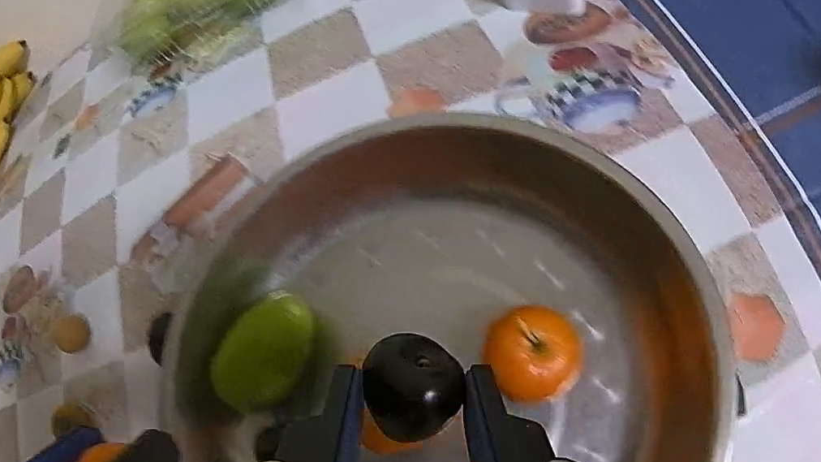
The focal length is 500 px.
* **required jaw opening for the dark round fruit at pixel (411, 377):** 3 centimetres
